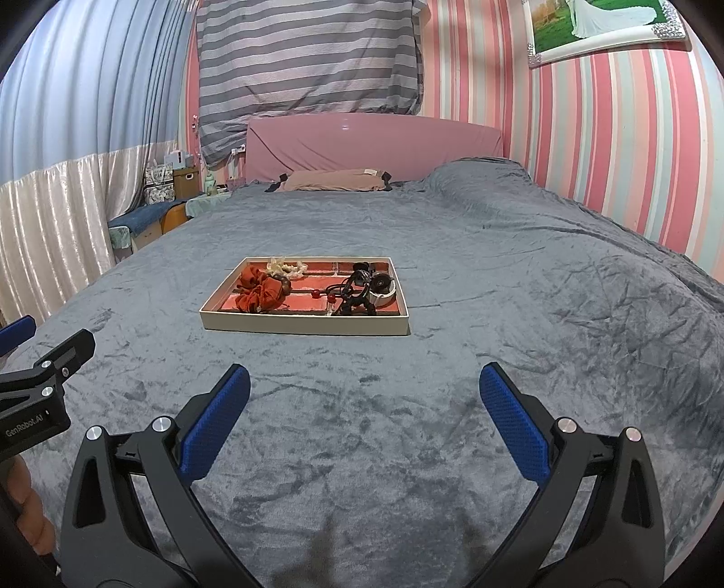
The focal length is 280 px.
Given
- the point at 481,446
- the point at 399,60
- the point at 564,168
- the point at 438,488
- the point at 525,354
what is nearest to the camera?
the point at 438,488

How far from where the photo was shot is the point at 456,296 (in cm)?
53.4

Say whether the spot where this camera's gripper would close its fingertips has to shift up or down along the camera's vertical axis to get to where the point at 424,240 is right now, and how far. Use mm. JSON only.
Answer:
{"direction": "up", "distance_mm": 184}

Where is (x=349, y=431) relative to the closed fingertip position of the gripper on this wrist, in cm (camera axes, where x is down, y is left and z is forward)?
(11.5, 1.5, 14.1)

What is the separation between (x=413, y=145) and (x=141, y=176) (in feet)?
6.99

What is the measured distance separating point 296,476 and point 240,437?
77 mm

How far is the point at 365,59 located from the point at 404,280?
6.274 ft

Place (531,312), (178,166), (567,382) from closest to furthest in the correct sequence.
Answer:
1. (567,382)
2. (531,312)
3. (178,166)

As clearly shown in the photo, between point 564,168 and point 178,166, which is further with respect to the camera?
point 178,166

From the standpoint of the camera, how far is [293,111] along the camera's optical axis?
5.870ft

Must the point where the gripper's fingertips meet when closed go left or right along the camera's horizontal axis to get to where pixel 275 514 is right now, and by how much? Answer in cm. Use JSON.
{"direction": "left", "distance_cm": 7.6}

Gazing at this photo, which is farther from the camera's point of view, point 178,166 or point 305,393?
point 178,166

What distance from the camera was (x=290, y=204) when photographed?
1.25 meters

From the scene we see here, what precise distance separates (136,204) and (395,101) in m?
2.17

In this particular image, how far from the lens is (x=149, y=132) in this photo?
4.845 feet

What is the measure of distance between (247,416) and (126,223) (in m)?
1.86

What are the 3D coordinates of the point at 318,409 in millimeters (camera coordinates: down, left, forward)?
(136, 49, 292)

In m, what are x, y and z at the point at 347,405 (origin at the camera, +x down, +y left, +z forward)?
(0.133, 0.017, 0.300)

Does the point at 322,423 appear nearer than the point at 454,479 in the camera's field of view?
No

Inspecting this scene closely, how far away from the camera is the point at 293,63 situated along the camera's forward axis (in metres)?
1.53

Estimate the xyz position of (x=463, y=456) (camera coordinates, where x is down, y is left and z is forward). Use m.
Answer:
(0.175, -0.106, 0.240)

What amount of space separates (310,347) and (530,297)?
0.43 m

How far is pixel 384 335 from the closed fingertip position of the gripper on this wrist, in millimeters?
294

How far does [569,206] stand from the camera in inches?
38.55

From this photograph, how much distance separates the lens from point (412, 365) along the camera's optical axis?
1.192 feet

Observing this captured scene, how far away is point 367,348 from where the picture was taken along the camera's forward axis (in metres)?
0.39

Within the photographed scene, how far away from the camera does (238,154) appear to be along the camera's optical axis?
1931 mm
